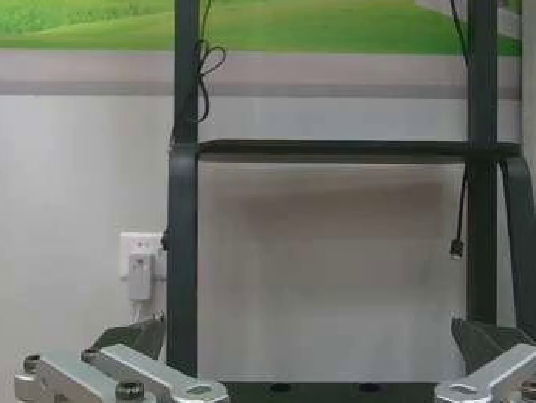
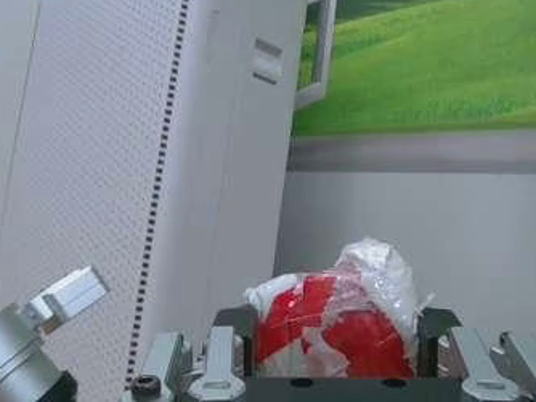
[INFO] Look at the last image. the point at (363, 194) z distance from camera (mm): 1357
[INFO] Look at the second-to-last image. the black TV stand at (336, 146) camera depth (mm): 838
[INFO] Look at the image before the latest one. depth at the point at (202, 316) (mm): 1129
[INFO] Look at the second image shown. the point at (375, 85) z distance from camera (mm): 1370
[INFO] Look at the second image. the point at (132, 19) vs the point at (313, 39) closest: point at (132, 19)
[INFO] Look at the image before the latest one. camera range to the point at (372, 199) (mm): 1139
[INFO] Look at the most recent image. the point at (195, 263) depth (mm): 1036
